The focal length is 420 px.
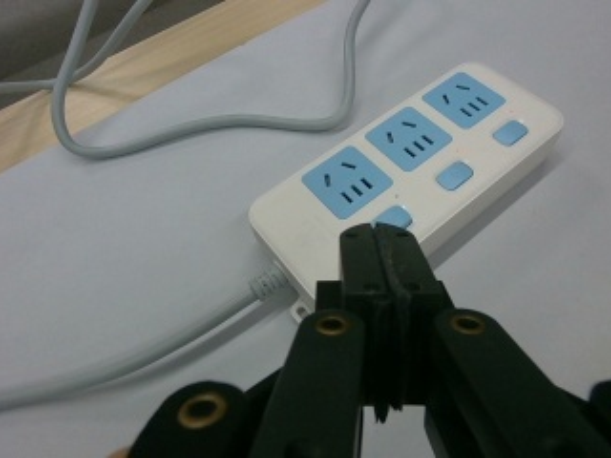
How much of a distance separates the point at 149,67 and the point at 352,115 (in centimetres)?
19.8

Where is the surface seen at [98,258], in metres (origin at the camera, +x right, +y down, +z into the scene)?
(-0.114, 0.016, 0.239)

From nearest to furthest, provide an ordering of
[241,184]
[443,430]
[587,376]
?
1. [443,430]
2. [587,376]
3. [241,184]

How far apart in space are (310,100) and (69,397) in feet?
0.712

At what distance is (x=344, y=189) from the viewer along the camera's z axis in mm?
203

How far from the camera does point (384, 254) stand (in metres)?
0.097

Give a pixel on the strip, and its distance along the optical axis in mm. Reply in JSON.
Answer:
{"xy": [413, 172], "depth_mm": 203}

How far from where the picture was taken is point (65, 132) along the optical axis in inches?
10.65

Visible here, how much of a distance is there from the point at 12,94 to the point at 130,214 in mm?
218

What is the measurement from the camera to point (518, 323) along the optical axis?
0.619ft

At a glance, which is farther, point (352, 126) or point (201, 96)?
point (201, 96)

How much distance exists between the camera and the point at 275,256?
19.5 centimetres

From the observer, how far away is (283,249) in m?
0.192

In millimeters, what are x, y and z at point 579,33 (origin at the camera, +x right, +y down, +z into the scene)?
(204, -146, 291)

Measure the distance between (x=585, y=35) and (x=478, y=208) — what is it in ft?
0.646

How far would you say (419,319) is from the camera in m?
0.078

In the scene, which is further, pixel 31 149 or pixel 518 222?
pixel 31 149

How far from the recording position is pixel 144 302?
0.221 metres
